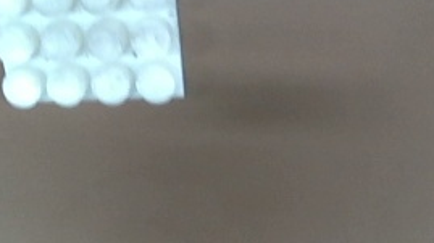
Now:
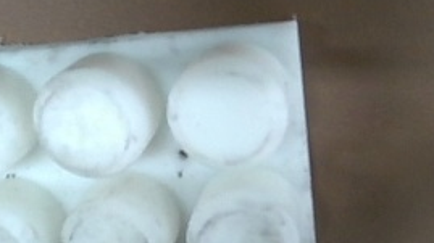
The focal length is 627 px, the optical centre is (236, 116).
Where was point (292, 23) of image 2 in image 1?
out of view
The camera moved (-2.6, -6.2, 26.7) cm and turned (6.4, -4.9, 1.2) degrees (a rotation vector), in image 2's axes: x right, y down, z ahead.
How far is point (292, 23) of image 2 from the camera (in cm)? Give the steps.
Same point in image 1: out of view, so can't triangulate
Depth ≈ 14.1 cm
